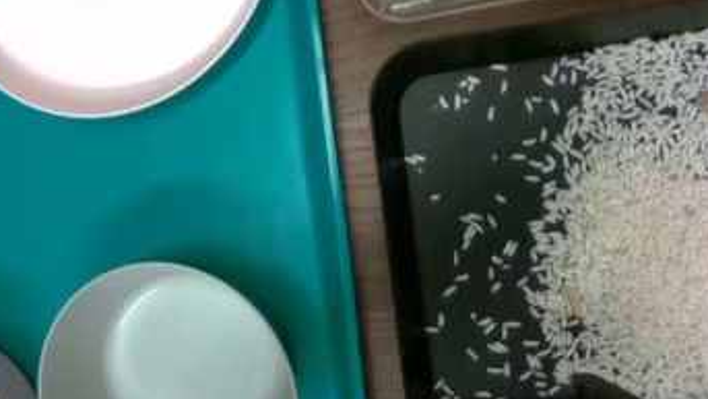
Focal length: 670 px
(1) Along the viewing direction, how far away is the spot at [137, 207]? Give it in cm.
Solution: 32.9 centimeters
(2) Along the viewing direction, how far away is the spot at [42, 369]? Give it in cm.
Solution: 28.8 centimeters
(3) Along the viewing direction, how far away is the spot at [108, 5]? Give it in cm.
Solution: 32.3 centimeters
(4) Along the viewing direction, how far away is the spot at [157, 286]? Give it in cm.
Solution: 32.0 centimeters
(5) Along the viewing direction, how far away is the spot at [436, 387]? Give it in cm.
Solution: 31.9 centimeters
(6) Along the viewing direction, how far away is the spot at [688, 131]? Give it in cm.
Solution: 30.1 centimeters
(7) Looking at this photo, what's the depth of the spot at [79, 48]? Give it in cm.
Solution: 32.5 centimeters
